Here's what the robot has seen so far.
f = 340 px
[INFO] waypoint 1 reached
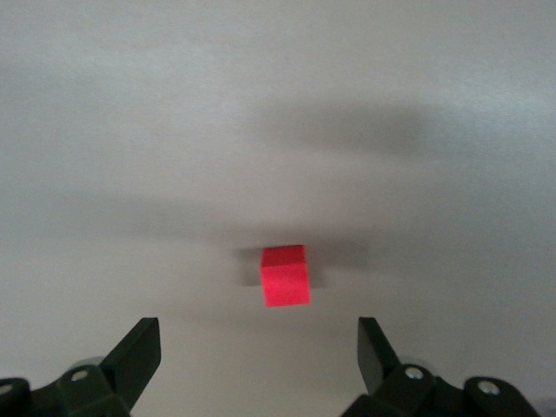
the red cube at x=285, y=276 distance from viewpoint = 0.24 m.
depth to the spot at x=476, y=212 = 0.26 m.
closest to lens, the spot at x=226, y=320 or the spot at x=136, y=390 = The spot at x=136, y=390.
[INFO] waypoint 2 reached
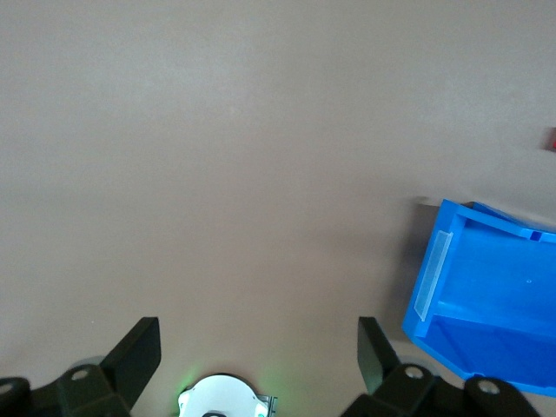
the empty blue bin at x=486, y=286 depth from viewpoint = 0.59 m.
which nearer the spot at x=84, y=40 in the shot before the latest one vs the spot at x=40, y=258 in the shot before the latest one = The spot at x=84, y=40 in the shot before the latest one.
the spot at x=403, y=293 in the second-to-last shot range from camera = 0.28 m.
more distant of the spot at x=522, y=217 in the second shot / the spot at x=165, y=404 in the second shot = The spot at x=165, y=404 in the second shot.
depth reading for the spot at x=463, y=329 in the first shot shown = 0.29 m.
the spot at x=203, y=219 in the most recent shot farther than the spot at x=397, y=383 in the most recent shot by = 0.50 m.
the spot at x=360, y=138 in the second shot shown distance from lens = 0.55 m.
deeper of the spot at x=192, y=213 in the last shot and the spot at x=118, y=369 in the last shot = The spot at x=192, y=213 in the last shot.
